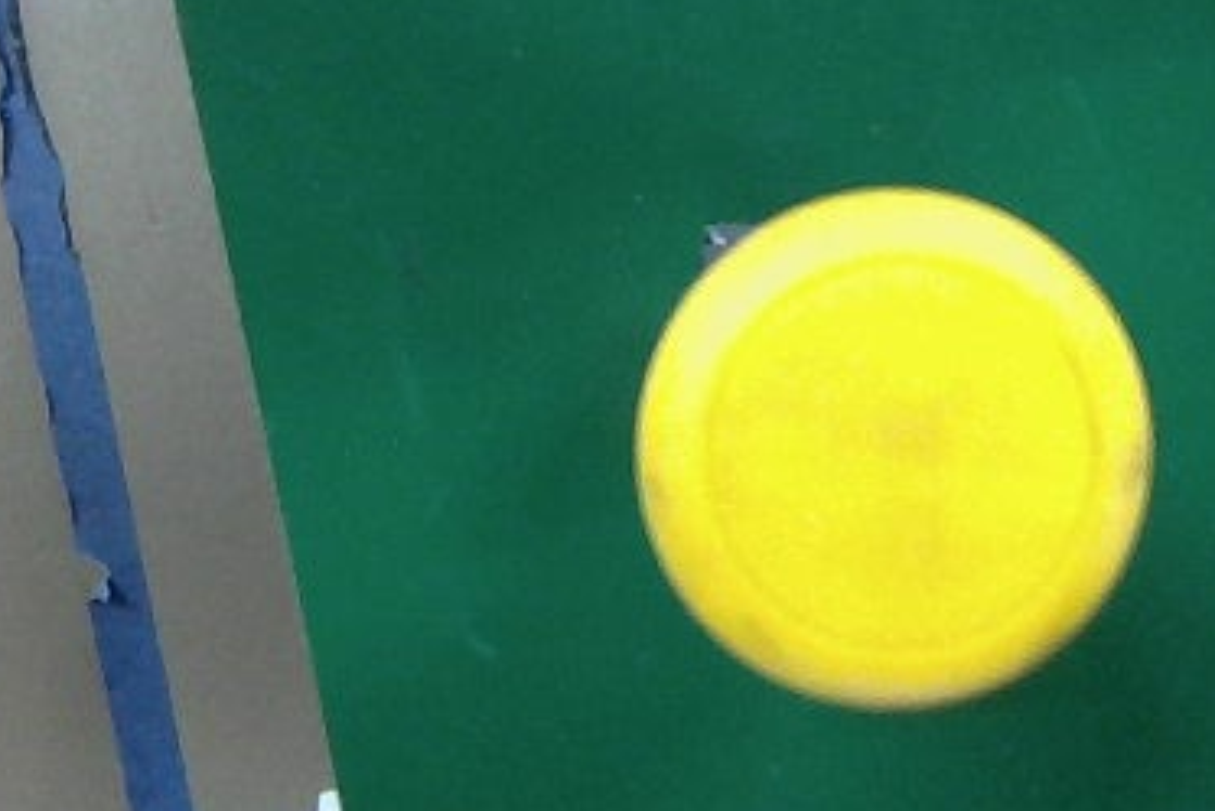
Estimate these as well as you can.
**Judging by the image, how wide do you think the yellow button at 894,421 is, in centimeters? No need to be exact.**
~5 centimeters

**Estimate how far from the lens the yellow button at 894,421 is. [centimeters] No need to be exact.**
~15 centimeters

